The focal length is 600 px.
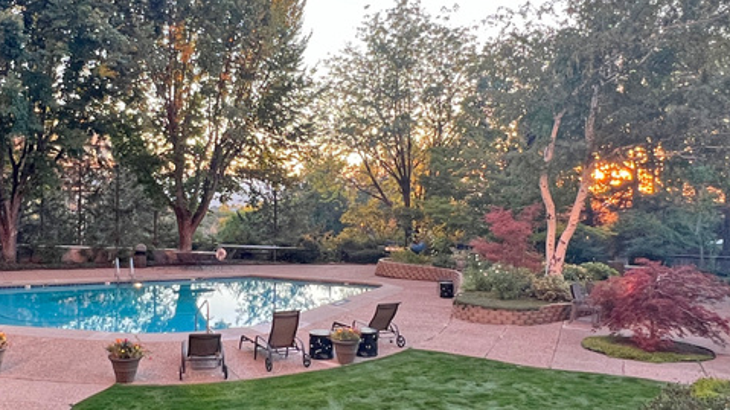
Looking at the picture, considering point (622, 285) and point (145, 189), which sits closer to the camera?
point (622, 285)

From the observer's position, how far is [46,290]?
17.3 meters

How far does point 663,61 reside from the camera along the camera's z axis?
1615 cm

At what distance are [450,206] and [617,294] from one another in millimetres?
11935

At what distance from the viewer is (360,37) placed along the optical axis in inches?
1008

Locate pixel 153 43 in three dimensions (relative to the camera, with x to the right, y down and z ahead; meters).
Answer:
(-7.99, -6.03, 21.31)

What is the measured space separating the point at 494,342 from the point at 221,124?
15.3 meters

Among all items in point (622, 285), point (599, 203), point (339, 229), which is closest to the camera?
point (622, 285)

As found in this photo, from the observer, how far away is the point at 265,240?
2719cm

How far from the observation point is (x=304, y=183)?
28.3m

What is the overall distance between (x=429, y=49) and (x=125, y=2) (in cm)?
1206

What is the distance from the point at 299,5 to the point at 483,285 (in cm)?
1581

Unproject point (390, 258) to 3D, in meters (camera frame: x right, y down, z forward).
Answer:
(0.73, 2.00, 23.51)

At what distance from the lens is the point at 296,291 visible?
20403 millimetres

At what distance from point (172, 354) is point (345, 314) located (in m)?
5.15

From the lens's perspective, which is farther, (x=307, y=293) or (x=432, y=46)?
(x=432, y=46)

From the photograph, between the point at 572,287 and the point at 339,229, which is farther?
the point at 339,229

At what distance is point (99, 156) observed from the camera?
23.0 m

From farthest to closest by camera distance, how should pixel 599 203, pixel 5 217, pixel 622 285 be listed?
pixel 599 203 > pixel 5 217 > pixel 622 285

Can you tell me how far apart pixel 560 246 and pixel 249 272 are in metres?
10.7

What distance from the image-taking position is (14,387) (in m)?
7.55

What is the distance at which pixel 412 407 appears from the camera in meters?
7.94

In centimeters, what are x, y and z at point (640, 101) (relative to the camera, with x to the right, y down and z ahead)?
(651, -257, 1623)
